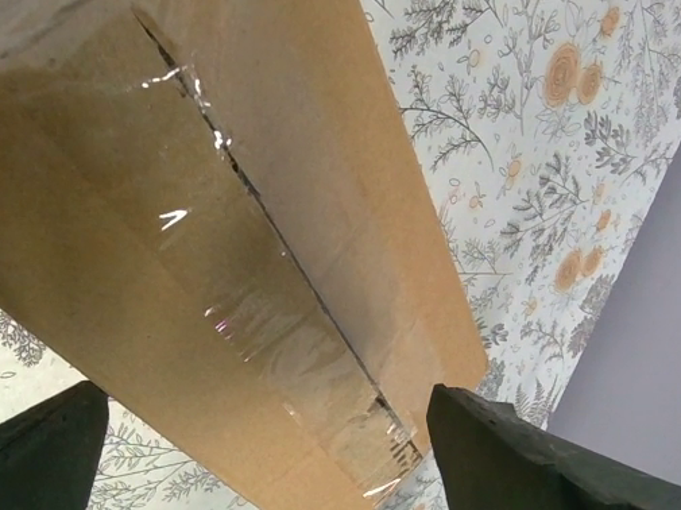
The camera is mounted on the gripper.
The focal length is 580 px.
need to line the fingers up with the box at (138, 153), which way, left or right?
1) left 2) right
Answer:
1) left
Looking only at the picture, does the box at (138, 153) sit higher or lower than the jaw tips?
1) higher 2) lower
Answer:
1) higher
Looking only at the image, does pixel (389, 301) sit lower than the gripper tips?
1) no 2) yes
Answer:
1) no
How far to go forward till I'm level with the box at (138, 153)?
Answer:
0.6 centimetres
